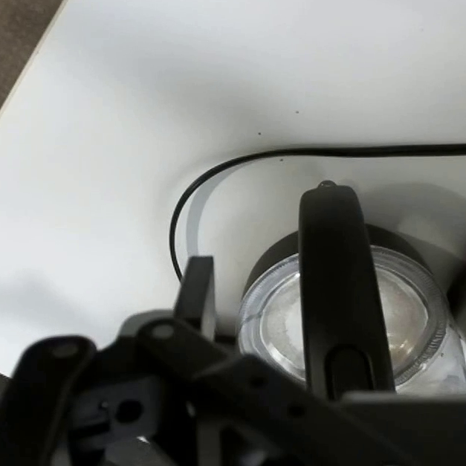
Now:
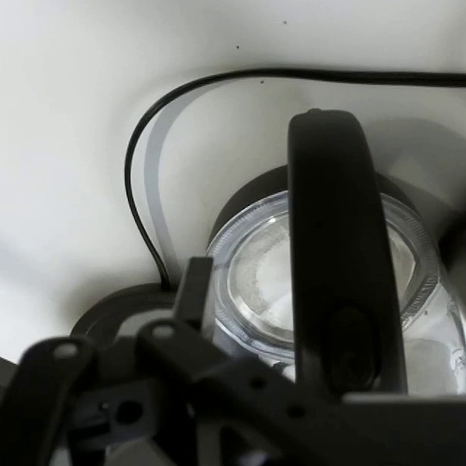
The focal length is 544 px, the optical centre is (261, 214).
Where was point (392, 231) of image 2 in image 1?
[404, 283]
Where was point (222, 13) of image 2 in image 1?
[245, 108]
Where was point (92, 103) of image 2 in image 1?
[141, 184]
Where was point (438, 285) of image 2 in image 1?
[448, 329]
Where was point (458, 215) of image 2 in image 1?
[464, 264]
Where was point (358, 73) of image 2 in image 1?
[362, 148]
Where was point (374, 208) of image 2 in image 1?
[367, 269]
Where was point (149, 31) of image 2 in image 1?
[186, 126]
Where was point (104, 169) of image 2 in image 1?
[152, 238]
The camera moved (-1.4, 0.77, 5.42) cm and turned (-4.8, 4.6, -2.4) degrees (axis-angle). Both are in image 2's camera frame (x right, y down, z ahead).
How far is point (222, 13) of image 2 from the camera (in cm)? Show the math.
Same point in image 1: (245, 108)
Lens distortion: small
Without the rotation = (245, 108) rotated by (4.8, -4.6, 2.4) degrees = (206, 58)
Parallax in y = 58 - 13 = 45 px
Pixels from centre = 58 - 214 = -156 px
Depth = (focal length × move down - pixels from centre × move ahead) / parallax = (544 × 0.77 - (-156) × 5.42) / 45 = (418.88 - (-845.52)) / 45 = 1264.4 / 45 = 28.1 cm
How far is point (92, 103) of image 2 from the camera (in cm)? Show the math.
Same point in image 1: (141, 184)
Lens distortion: small
Without the rotation = (141, 184) rotated by (4.8, -4.6, 2.4) degrees = (95, 131)
Parallax in y = 131 - 103 = 28 px
Pixels from centre = 131 - 214 = -83 px
Depth = (focal length × move down - pixels from centre × move ahead) / parallax = (544 × 0.77 - (-83) × 5.42) / 28 = (418.88 - (-449.86)) / 28 = 868.74 / 28 = 31.0 cm
